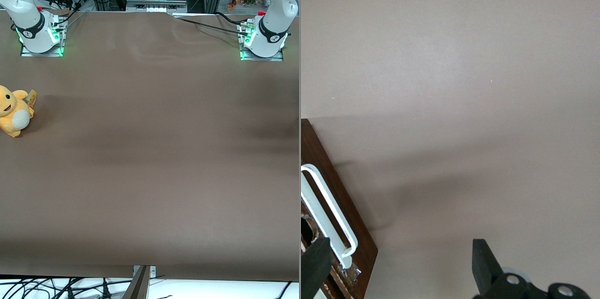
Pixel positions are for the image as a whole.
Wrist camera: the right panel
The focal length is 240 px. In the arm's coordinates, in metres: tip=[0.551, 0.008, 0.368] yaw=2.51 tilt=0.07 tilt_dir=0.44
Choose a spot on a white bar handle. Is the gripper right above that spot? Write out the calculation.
White bar handle: pixel (322, 209)
Going straight down, the gripper lands at: (416, 136)
Offset right in the picture: about -0.159 m
Offset up in the picture: about -0.101 m
Picture right, in the arm's axes = (cos(yaw), sin(yaw)) = (cos(2.51), sin(2.51)) = (-0.807, 0.590)
Picture up, in the arm's axes = (-sin(yaw), cos(yaw)) = (-0.590, -0.807)
Move = offset right * picture right + offset up * picture up = -0.159 * (-0.807, 0.590) + (-0.101) * (-0.590, -0.807) = (0.188, -0.012) m
New position = tip + move = (0.551, 0.008) + (0.188, -0.012) = (0.739, -0.004) m
Distance to move = sqrt(0.188^2 + (-0.012)^2) = 0.188 m
Lined up (within 0.02 m)? 0.188 >= 0.02, so no
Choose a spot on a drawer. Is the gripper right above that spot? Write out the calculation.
Drawer: pixel (329, 168)
Going straight down, the gripper lands at: (416, 136)
Offset right in the picture: about -0.193 m
Offset up in the picture: about -0.067 m
Picture right, in the arm's axes = (cos(yaw), sin(yaw)) = (cos(2.51), sin(2.51)) = (-0.807, 0.590)
Picture up, in the arm's axes = (-sin(yaw), cos(yaw)) = (-0.590, -0.807)
Move = offset right * picture right + offset up * picture up = -0.193 * (-0.807, 0.590) + (-0.067) * (-0.590, -0.807) = (0.195, -0.060) m
New position = tip + move = (0.551, 0.008) + (0.195, -0.060) = (0.746, -0.052) m
Distance to move = sqrt(0.195^2 + (-0.060)^2) = 0.204 m
Lined up (within 0.02 m)? 0.204 >= 0.02, so no
